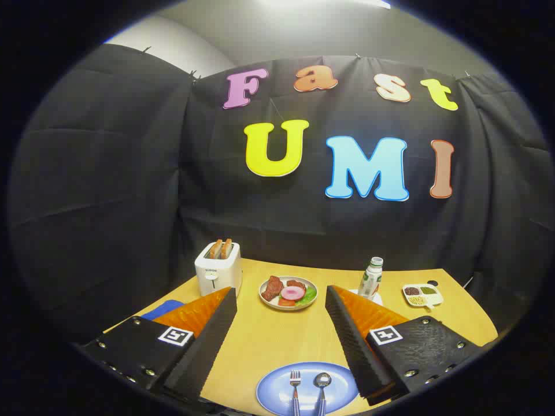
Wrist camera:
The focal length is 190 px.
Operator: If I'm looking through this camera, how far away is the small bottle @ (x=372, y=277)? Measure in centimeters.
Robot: The small bottle @ (x=372, y=277) is at a depth of 44.8 cm.
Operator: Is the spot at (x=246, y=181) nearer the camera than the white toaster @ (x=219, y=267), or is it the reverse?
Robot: Out of the spot at (x=246, y=181) and the white toaster @ (x=219, y=267), closest to the camera is the white toaster @ (x=219, y=267).
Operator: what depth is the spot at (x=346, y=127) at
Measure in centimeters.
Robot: The distance from the camera to the spot at (x=346, y=127) is 67.5 cm.
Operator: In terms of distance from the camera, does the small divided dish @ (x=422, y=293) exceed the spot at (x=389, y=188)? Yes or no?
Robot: No
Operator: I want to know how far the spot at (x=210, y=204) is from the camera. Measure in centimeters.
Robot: The spot at (x=210, y=204) is at a depth of 85.7 cm.
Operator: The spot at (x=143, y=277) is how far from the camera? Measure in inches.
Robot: The camera sees the spot at (x=143, y=277) at a depth of 24.4 in.
